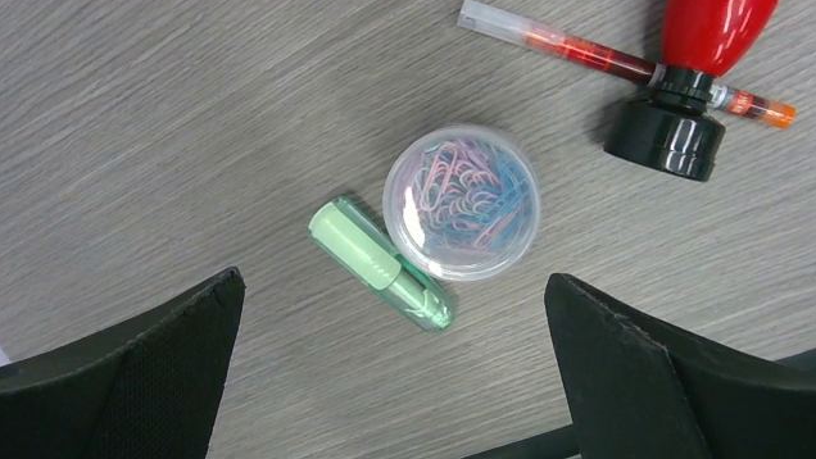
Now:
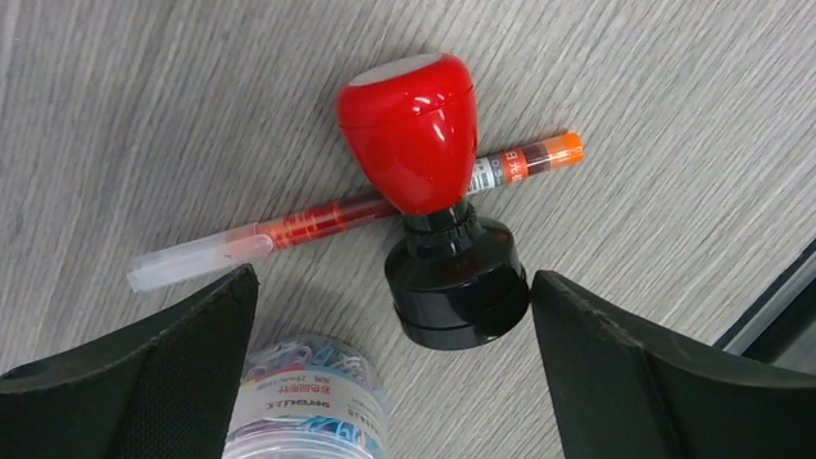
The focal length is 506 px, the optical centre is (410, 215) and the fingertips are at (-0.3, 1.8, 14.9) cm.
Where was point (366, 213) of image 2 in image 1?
[624, 73]
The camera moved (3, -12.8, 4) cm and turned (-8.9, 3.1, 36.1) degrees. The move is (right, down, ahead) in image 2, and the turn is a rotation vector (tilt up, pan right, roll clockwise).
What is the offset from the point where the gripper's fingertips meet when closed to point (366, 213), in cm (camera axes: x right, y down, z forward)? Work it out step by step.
Same point in image 1: (624, 73)
Lens distortion: small
With the camera's turn undone = (624, 73) rotated by (8.9, -3.1, -36.1) degrees = (453, -108)
Shift in y = -108 - 213 = -321 px
Pixels from centre = -108 - 215 = -323 px
Depth = (focal length · move down - pixels from centre · move ahead) / shift = (506 · (-12.8) - (-323) · 4) / (-321) = (-6476.8 - (-1292)) / (-321) = -5184.8 / (-321) = 16.2 cm
Right of the camera = (x - centre x) · depth / focal length = (366 - 410) · 16.2 / 506 = -1.4 cm
Down from the camera = (y - centre y) · depth / focal length = (213 - 215) · 16.2 / 506 = -0.1 cm
From the fingertips = (right, down, depth) - fingertips = (-1.4, -0.1, 16.2) - (-0.3, 1.8, 14.9) = (-1.1, -1.9, 1.3) cm
Is that point where the fingertips would close? no
